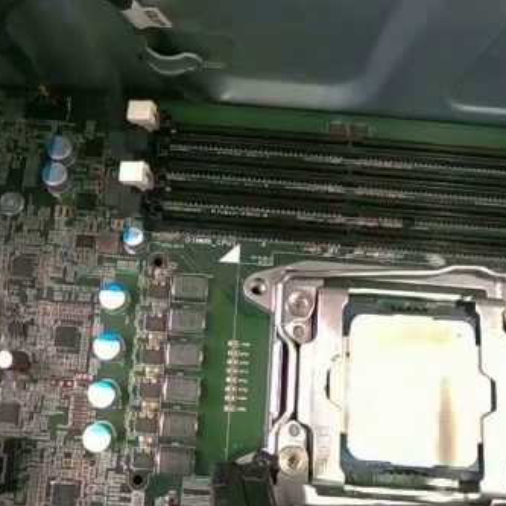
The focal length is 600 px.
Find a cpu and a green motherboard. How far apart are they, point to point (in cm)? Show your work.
Cpu: at (409, 386), depth: about 17.9 cm
Green motherboard: at (28, 335), depth: about 18.8 cm
Difference across the image: about 11.7 cm
Depth difference = 18.8 - 17.9 = 0.9 cm
Total distance = sqrt(difference across the image^2 + depth difference^2) = sqrt(11.7^2 + 0.9^2) = 11.7 cm
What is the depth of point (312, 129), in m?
0.206
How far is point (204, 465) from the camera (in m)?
0.180
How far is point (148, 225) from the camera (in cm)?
19.4
